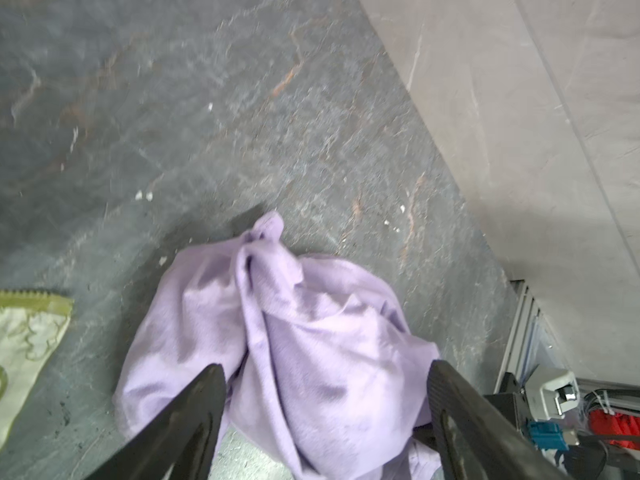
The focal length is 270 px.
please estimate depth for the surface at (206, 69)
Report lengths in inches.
10.8
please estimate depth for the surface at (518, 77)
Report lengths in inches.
16.8
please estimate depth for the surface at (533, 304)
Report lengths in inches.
23.4
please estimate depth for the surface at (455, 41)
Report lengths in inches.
17.9
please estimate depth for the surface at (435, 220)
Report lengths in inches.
17.7
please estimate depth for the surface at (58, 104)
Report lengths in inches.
8.0
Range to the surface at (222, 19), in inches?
11.7
